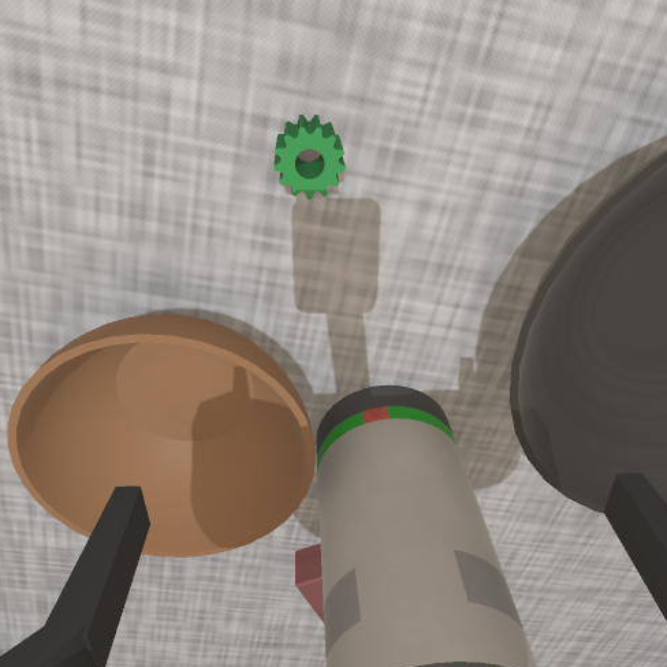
Operator: Give an estimate of the distance between the gear at [315, 170] and the bottle at [412, 565]. Measure in m.
Robot: 0.130m
Operator: What's nearer the camera in this picture, the bowl at [166, 433] or the gear at [315, 170]?
Robot: the gear
Operator: Please report the distance between the lens and the point at [58, 182]. Measure in m.
Robot: 0.190m
